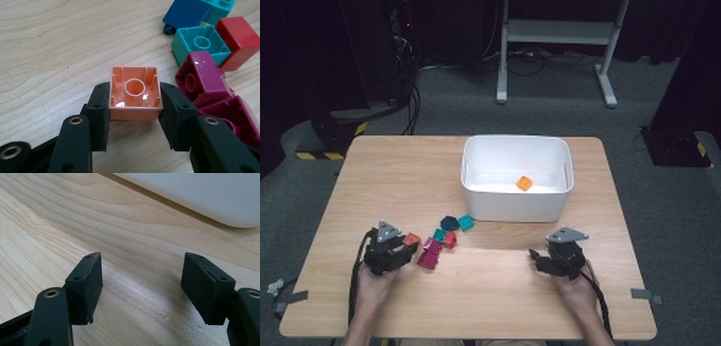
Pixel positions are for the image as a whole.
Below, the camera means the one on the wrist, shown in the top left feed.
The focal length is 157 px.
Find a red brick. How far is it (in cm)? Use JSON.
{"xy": [239, 38], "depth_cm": 11.2}
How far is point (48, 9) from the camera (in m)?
0.174
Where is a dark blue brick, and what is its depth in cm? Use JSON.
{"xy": [185, 12], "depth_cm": 13.9}
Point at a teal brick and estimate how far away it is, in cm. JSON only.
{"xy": [201, 42], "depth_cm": 12.8}
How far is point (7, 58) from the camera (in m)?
0.141
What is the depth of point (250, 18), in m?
0.170
